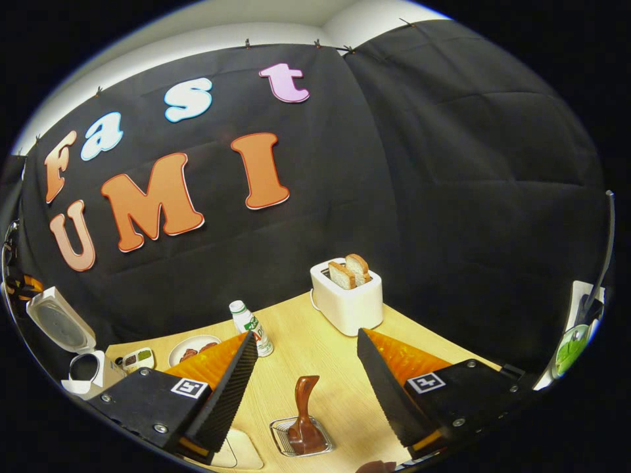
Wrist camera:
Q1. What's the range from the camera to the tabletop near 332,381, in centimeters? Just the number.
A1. 32.8

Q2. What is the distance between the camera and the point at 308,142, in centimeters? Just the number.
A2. 71.3

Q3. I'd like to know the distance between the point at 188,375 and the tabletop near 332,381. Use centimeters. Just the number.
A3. 38.0

